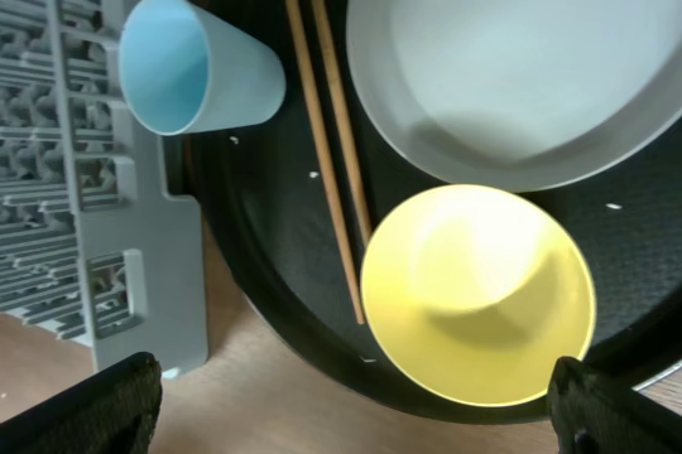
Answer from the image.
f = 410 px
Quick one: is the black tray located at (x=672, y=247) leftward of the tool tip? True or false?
false

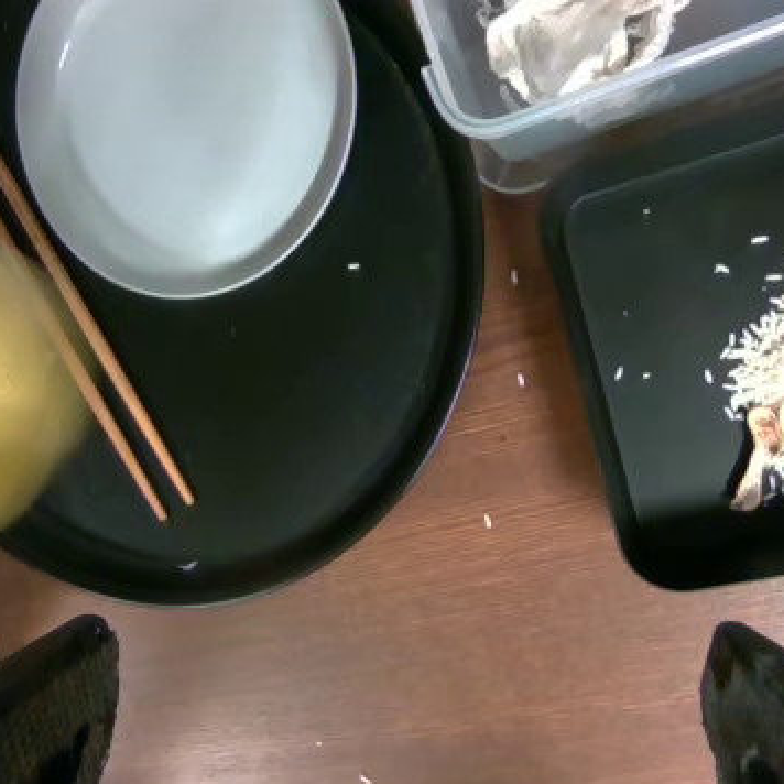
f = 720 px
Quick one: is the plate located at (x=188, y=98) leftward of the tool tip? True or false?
true

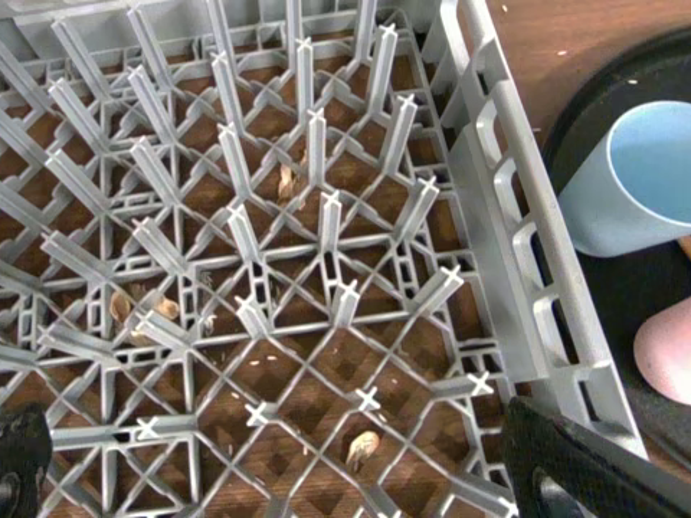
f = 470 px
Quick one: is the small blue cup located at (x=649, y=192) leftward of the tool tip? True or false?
false

